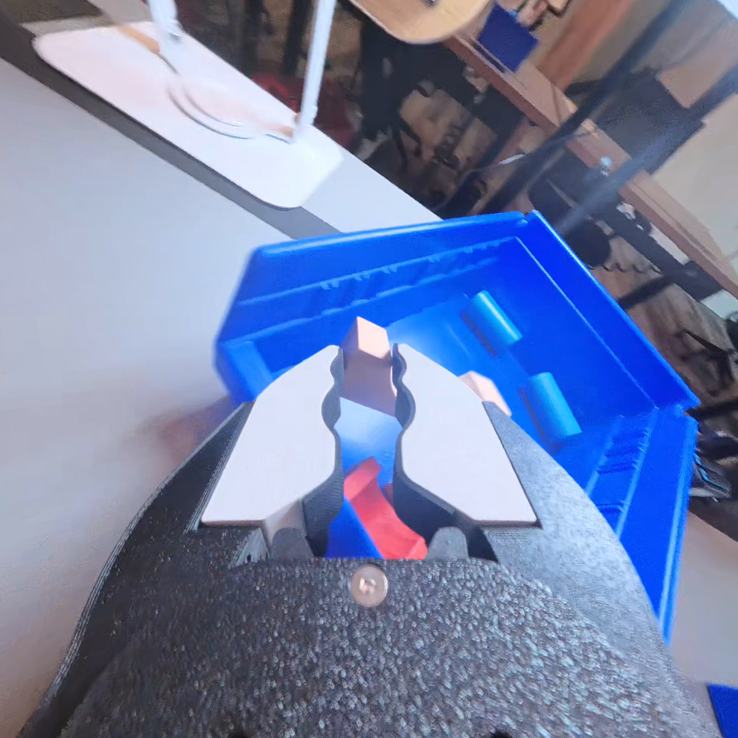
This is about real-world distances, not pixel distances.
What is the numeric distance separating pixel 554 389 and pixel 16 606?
364mm

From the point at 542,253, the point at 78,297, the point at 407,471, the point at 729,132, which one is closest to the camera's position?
the point at 407,471

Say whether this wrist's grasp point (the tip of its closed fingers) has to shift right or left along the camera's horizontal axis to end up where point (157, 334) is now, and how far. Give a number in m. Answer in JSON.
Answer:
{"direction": "left", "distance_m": 0.128}

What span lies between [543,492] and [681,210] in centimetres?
237.5

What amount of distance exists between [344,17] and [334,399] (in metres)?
4.154

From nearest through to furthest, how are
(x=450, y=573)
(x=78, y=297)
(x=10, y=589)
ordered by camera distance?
(x=450, y=573), (x=10, y=589), (x=78, y=297)

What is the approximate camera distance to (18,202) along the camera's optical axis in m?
0.186

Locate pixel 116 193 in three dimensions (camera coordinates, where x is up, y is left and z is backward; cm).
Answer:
(12.3, 17.8, -21.8)

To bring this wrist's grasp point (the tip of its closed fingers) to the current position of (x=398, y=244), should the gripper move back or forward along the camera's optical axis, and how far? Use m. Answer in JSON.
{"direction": "forward", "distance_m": 0.033}

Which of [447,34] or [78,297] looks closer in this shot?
[78,297]

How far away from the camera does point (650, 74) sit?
152.0 centimetres

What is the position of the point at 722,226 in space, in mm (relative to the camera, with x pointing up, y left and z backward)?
(1646, -4078, -3569)

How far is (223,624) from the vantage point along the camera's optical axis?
0.045m

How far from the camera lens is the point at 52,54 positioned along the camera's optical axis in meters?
0.242

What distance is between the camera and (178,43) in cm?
29.8

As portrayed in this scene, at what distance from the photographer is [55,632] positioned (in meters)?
0.120

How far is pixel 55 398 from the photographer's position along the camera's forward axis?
6.00 inches

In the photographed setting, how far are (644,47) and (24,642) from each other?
147.5 centimetres

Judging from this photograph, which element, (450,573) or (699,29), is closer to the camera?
(450,573)

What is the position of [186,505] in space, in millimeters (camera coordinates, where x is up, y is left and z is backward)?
(-29, 39, -66)

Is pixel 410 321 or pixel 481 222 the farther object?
pixel 410 321

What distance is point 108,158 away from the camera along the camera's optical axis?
22.8cm

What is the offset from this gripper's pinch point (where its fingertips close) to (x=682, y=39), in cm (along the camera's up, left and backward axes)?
(96.7, -92.7, -77.2)

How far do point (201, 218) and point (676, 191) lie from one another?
5.206 meters

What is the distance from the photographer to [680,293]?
4031 mm

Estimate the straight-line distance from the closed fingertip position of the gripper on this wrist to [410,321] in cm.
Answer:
15.8

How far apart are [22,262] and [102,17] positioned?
0.305 meters
